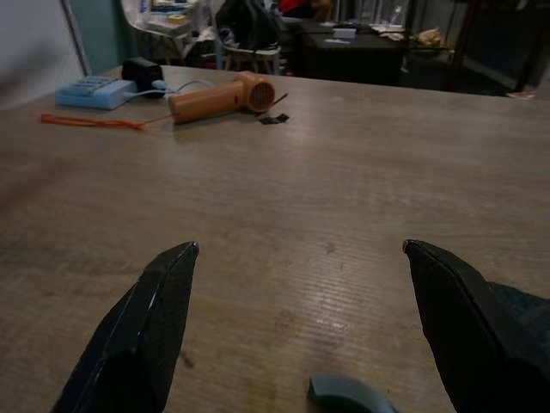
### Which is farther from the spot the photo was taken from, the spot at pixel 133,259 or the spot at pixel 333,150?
the spot at pixel 333,150

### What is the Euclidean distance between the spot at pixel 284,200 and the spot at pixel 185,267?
around 183 millimetres

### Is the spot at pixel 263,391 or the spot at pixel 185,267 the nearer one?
the spot at pixel 185,267

